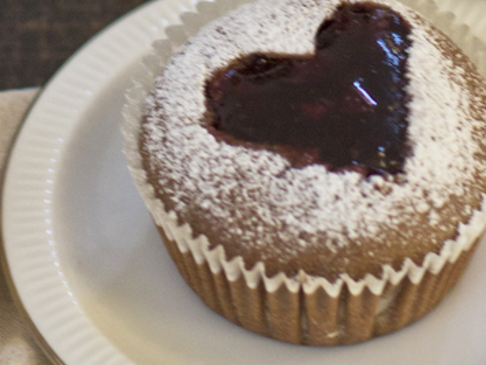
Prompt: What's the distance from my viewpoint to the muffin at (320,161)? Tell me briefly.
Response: Approximately 32.8 centimetres.

